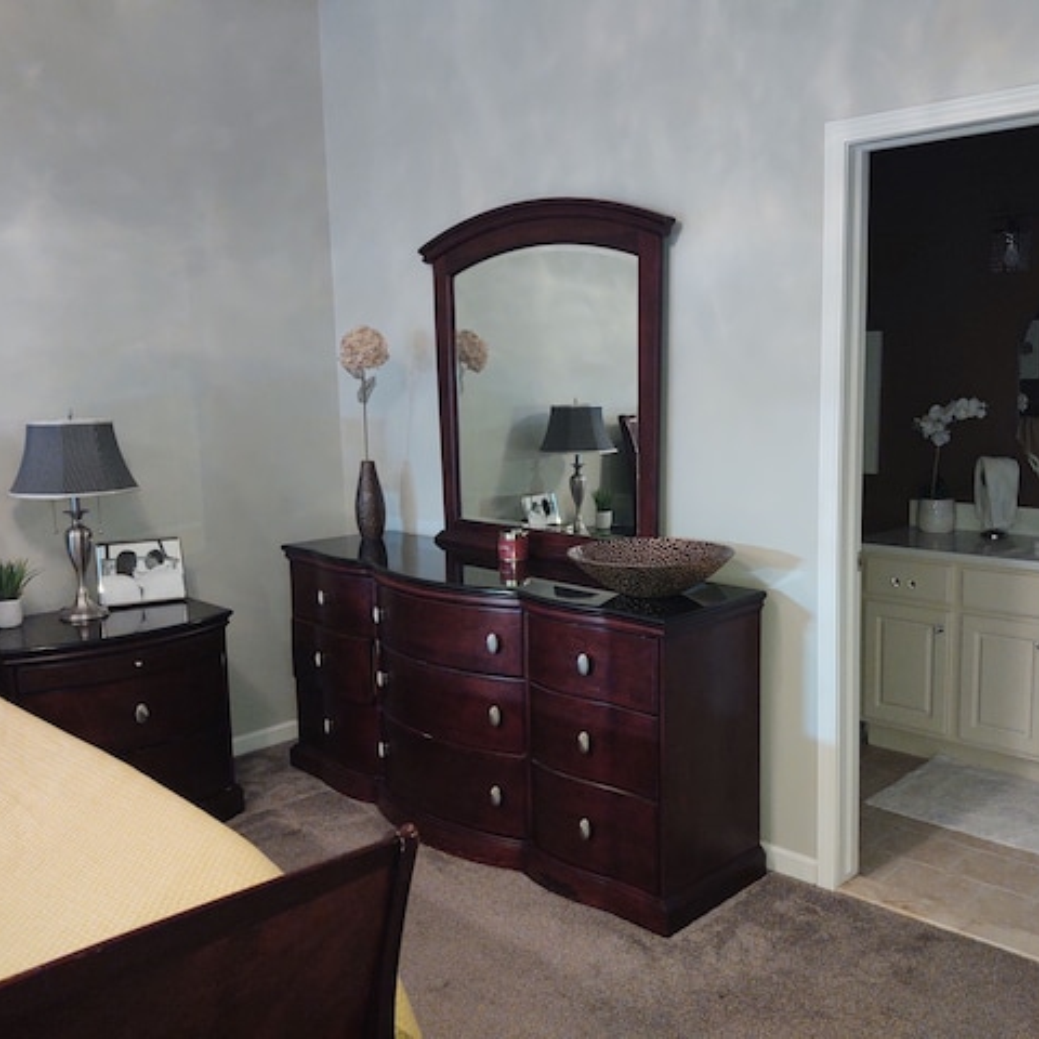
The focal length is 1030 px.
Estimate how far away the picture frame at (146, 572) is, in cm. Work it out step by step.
Opposite edges: (97, 576), (184, 568)
Actual size ~ 30.8 cm
Size in pixels = sqrt((184 - 97)**2 + (576 - 568)**2) = 87 px
Depth = focal length * actual size / size in pixels = 1030 * 30.8 / 87 = 364.6 cm
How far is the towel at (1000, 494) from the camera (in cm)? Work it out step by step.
Opposite edges: (998, 456), (994, 531)
Actual size ~ 30.0 cm
Size in pixels = sqrt((998 - 994)**2 + (531 - 456)**2) = 75 px
Depth = focal length * actual size / size in pixels = 1030 * 30.0 / 75 = 412.0 cm
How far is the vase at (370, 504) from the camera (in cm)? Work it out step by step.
Opposite edges: (370, 459), (370, 540)
Actual size ~ 30.0 cm
Size in pixels = 540 - 459 = 81 px
Depth = focal length * actual size / size in pixels = 1030 * 30.0 / 81 = 381.5 cm
